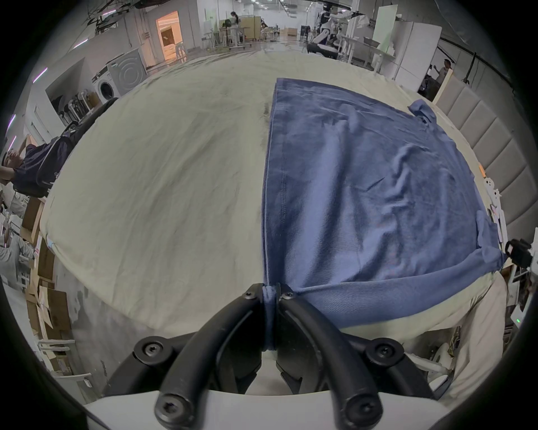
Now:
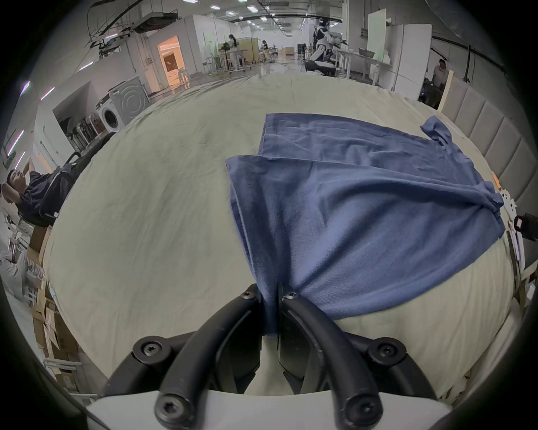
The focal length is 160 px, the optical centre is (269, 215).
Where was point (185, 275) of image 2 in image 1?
[216, 172]
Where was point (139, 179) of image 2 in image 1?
[162, 119]
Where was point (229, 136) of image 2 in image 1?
[246, 91]
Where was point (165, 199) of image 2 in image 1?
[193, 128]
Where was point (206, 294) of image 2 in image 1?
[236, 183]
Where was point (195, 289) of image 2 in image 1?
[226, 180]
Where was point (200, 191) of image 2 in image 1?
[227, 121]
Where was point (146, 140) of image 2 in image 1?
[161, 95]
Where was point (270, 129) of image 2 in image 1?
[281, 88]
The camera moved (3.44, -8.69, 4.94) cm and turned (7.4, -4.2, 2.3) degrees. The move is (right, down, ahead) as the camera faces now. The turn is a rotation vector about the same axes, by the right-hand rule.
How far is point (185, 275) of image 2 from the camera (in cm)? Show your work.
Match in image 1: (216, 172)
Lens distortion: too large to triangulate
Estimated depth ~ 14.0 cm
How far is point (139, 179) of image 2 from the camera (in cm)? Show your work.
Match in image 1: (162, 119)
Lens distortion: too large to triangulate
Estimated depth ~ 23.2 cm
